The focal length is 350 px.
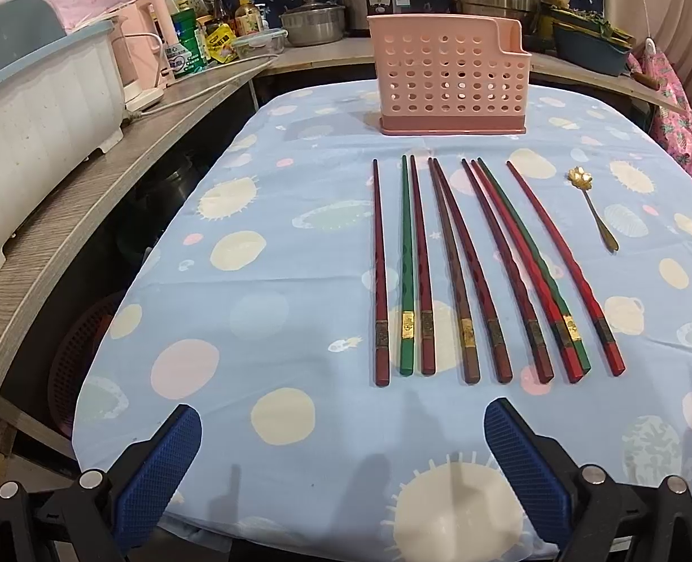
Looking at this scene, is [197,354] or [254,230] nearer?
[197,354]

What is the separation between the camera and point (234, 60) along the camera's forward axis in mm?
828

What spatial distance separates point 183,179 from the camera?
0.570 metres

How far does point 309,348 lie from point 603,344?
7.29 inches

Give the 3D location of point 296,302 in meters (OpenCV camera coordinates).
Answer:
(-0.032, 0.014, 0.226)

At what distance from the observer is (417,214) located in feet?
0.889

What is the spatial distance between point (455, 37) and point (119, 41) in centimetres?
62.2

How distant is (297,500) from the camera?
141mm

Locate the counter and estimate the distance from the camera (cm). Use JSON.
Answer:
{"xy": [57, 218], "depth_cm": 25.9}

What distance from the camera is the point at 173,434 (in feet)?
0.281

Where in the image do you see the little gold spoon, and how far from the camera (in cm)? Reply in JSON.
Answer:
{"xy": [592, 206], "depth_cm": 26.1}

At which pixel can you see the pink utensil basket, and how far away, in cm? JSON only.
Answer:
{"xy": [449, 79], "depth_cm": 32.8}

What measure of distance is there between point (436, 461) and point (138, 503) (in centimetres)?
13.2

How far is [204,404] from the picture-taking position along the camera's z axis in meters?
0.181

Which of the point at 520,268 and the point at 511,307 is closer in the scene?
the point at 511,307

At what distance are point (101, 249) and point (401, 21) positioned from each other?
68.1 cm

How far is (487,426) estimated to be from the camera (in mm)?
108

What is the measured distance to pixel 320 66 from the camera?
639mm

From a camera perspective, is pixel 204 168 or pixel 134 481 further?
pixel 204 168

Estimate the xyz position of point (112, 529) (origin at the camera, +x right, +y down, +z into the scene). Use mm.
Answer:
(-51, 53, 47)
